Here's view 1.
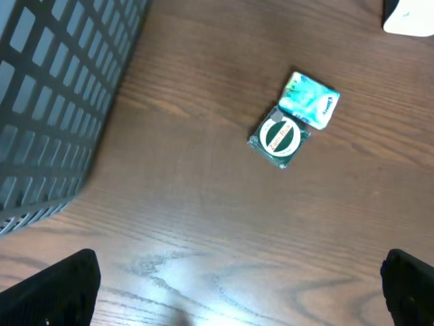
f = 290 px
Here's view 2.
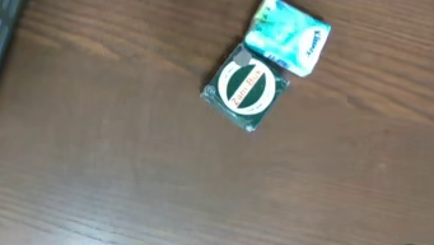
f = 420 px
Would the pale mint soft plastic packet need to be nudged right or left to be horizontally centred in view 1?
left
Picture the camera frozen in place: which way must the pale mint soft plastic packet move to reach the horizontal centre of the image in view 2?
left
